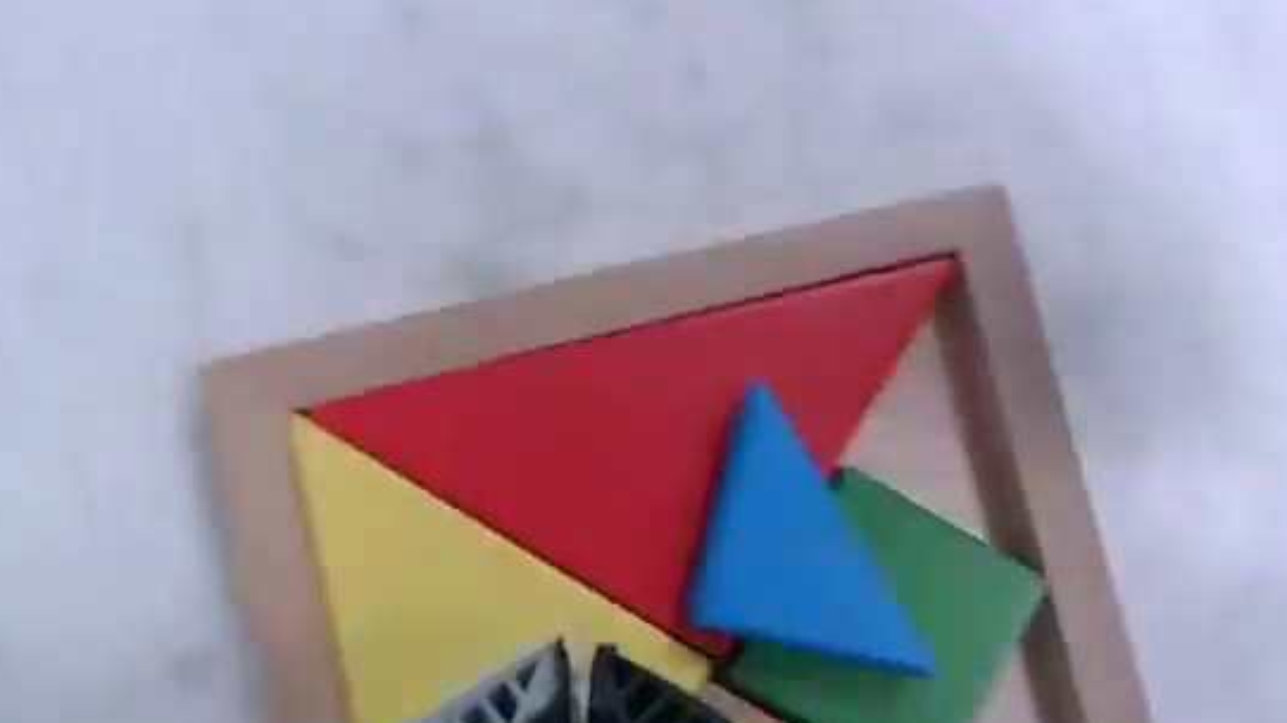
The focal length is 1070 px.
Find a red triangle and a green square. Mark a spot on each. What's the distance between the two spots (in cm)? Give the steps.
Red triangle: pixel (586, 429), depth ≈ 14.5 cm
Green square: pixel (959, 598), depth ≈ 14.7 cm
Offset across the image ≈ 5.6 cm
Depth offset = 14.7 - 14.5 = 0.2 cm
Straight-line distance = sqrt(offset across the image^2 + depth offset^2) = sqrt(5.6^2 + 0.2^2) = 5.6 cm
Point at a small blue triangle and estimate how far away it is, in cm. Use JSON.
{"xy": [786, 548], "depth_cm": 14.0}
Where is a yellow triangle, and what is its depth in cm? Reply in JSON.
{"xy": [405, 598], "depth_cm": 14.0}
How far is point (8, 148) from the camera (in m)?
0.149
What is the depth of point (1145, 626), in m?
0.161
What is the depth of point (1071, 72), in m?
0.169
